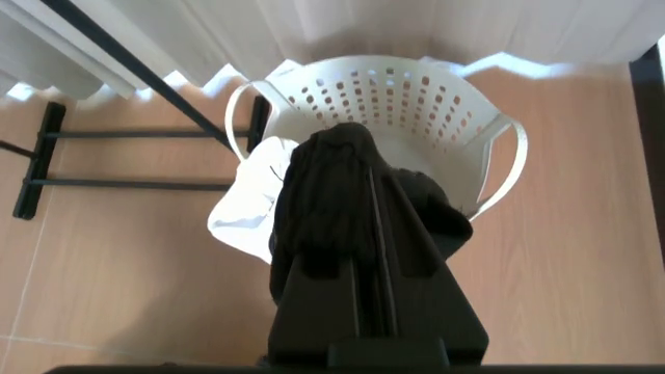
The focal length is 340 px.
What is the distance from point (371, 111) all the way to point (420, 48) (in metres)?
0.241

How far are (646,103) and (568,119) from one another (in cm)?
15.9

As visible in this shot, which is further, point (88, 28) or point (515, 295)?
point (515, 295)

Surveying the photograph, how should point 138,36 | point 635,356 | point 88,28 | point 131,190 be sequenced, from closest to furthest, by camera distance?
point 88,28, point 635,356, point 138,36, point 131,190

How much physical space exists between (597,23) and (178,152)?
44.42 inches

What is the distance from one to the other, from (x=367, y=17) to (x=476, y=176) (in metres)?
0.454

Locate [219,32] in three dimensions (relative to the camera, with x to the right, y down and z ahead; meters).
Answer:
(-0.268, -0.370, 0.817)

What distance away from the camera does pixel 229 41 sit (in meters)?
0.849

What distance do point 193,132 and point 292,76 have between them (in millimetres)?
541

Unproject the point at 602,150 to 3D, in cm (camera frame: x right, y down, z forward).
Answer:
(67.0, -8.7, 83.0)

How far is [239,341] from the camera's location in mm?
844

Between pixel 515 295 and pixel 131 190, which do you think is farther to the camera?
pixel 131 190

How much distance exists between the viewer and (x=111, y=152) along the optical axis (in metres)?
1.089

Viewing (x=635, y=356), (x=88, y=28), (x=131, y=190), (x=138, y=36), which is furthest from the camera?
(x=131, y=190)

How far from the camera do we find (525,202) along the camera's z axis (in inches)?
32.34

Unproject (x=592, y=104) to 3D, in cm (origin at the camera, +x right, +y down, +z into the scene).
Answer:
(67.7, -21.0, 86.9)

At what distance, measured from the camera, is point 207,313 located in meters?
0.879

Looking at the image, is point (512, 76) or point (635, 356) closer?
point (635, 356)

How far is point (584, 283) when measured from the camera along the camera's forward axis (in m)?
0.747

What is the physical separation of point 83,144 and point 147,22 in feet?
1.836

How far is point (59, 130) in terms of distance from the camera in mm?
1151

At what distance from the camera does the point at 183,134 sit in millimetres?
1047

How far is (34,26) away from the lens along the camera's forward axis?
0.790 metres
